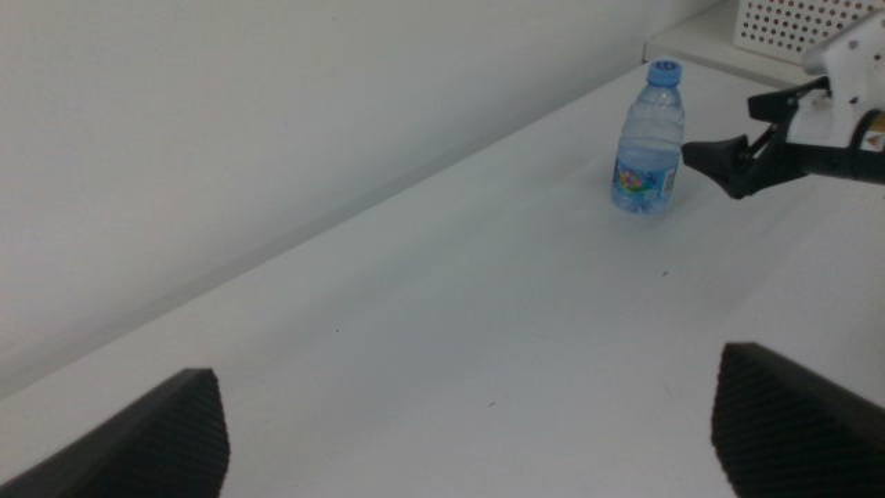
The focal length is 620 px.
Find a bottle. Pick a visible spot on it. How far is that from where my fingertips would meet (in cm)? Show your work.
Where the fingertips would meet: pixel (468, 402), depth ≈ 11.9 cm
Bottle: pixel (650, 143), depth ≈ 65.3 cm
Ahead = object depth - fingertip depth = 65.3 - 11.9 = 53.4 cm
Right of the fingertips ≈ 20.6 cm
Down from the fingertips ≈ -14.2 cm
Total distance = sqrt(ahead^2 + right^2 + down^2) = sqrt(53.4^2 + 20.6^2 + (-14.2)^2) = 59.0 cm
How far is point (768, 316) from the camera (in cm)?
56.2
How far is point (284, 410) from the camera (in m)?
0.520
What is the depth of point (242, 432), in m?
0.507
